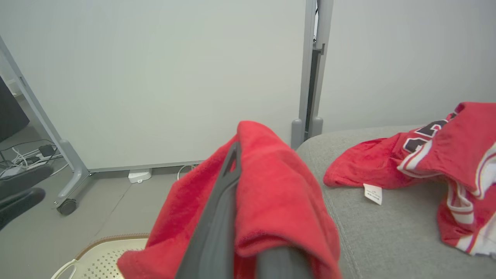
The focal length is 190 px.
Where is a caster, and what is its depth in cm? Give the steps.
Location: (66, 208)
Opposite edges: (61, 213), (74, 200)
Size in the image = √((74 - 61)² + (213 - 200)²) = 18 px
Actual size ≈ 6.7 cm
Distance = focal length · actual size / size in the image = 190 · 6.7 / 18 = 70.7 cm
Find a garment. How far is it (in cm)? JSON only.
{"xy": [445, 151], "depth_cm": 20.9}
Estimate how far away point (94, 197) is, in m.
0.799
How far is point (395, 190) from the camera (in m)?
0.270
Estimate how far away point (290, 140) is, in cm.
78.6
